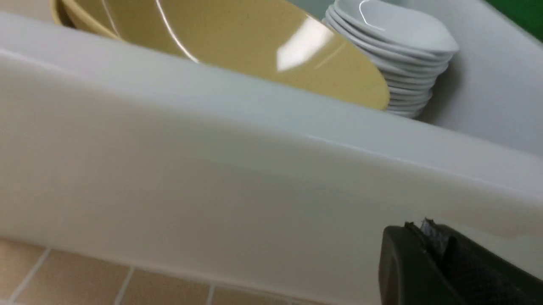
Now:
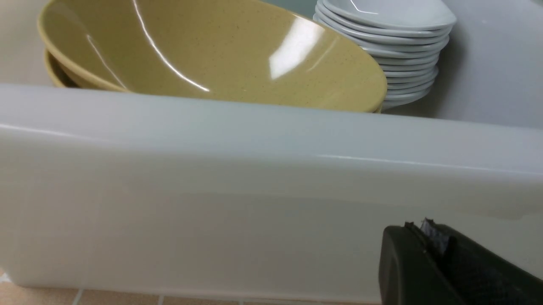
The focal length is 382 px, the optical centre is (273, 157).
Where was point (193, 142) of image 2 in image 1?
[211, 107]
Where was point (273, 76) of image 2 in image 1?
[279, 68]
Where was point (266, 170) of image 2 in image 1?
[279, 149]
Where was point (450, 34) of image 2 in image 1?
[450, 61]
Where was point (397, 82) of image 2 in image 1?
[394, 98]
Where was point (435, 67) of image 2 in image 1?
[430, 89]
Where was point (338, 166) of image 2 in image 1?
[349, 156]
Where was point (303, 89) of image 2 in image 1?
[303, 87]
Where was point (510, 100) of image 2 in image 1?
[498, 133]
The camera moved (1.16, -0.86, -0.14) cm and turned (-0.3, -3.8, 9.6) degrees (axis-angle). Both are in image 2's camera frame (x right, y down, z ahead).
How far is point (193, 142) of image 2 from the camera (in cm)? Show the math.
In image 1: (211, 107)
Lens distortion: small
With the camera's turn undone = (211, 107) rotated by (0.3, 3.8, -9.6) degrees = (229, 114)
Parallax in x = 229 − 193 = 36 px
Pixels from centre = 229 − 273 = -44 px
Depth = (focal length × move right − pixels from centre × move ahead) ÷ parallax = (382 × 1.16 − (-44) × (-0.14)) ÷ 36 = (443.12 − 6.16) ÷ 36 = 436.96 ÷ 36 = 12.1 cm
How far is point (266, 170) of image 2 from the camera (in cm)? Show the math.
In image 1: (279, 149)
Lens distortion: small
With the camera's turn undone = (279, 149) rotated by (0.3, 3.8, -9.6) degrees = (303, 144)
Parallax in x = 303 − 266 = 37 px
Pixels from centre = 303 − 273 = 30 px
Depth = (focal length × move right − pixels from centre × move ahead) ÷ parallax = (382 × 1.16 − 30 × (-0.14)) ÷ 37 = (443.12 − (-4.2)) ÷ 37 = 447.32 ÷ 37 = 12.1 cm
